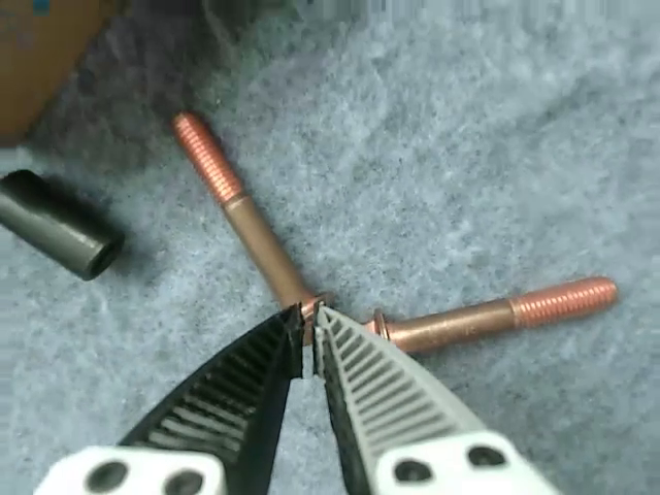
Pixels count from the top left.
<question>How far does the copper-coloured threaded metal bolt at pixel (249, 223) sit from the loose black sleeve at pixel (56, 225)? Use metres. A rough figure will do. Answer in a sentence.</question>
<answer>Taking depth into account, the loose black sleeve at pixel (56, 225) and the copper-coloured threaded metal bolt at pixel (249, 223) are 0.05 m apart.</answer>
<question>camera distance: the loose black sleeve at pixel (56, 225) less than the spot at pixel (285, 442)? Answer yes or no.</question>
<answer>yes</answer>
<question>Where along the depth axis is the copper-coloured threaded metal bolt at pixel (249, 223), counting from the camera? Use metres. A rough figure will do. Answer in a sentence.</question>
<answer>The distance from the camera to the copper-coloured threaded metal bolt at pixel (249, 223) is 0.13 m.</answer>
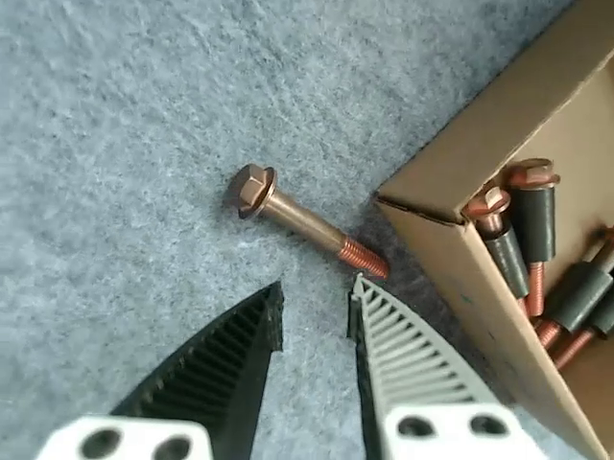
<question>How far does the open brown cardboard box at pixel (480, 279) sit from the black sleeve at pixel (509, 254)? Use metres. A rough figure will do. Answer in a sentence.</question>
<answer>Taking depth into account, the black sleeve at pixel (509, 254) and the open brown cardboard box at pixel (480, 279) are 0.05 m apart.</answer>
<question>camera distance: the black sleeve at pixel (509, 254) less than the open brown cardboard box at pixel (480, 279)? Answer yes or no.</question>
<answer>no</answer>
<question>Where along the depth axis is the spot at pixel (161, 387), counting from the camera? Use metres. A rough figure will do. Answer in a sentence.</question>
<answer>The distance from the camera to the spot at pixel (161, 387) is 0.09 m.</answer>
